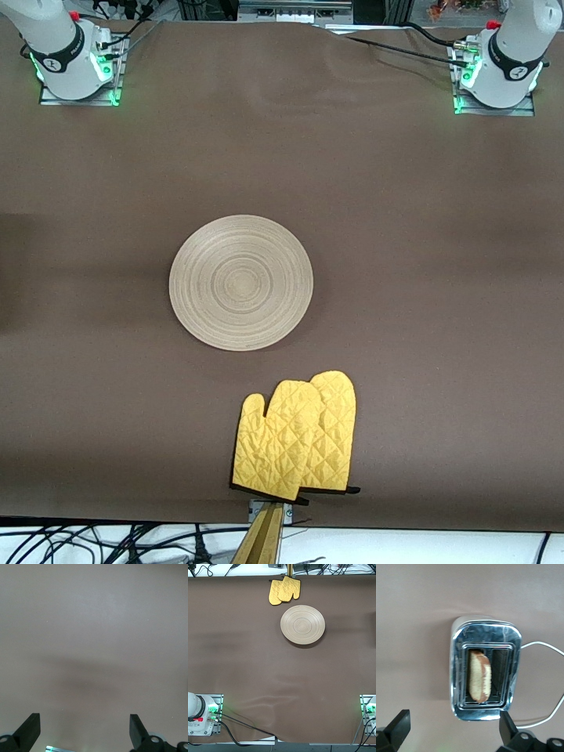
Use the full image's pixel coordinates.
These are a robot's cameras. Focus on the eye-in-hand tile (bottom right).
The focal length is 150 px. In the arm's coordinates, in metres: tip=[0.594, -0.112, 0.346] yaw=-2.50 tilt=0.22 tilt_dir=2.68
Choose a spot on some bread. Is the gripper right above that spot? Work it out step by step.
Bread: at (480, 676)
Going straight down, the gripper lands at: (452, 662)
Error right in the image ≈ 0.053 m
Error up in the image ≈ -0.022 m
Image right, in the arm's axes = (cos(yaw), sin(yaw)) = (cos(-2.50), sin(-2.50)) = (-0.801, -0.598)
Image up, in the arm's axes = (-sin(yaw), cos(yaw)) = (0.598, -0.801)
Move = error right × image right + error up × image up = 0.053 × (-0.801, -0.598) + (-0.022) × (0.598, -0.801) = (-0.056, -0.014) m
Target = tip + move = (0.594, -0.112) + (-0.056, -0.014) = (0.538, -0.126) m
Distance to move = √((-0.056)² + (-0.014)²) = 0.058 m
Lined up (within 0.02 m)? 0.058 ≥ 0.02, so no
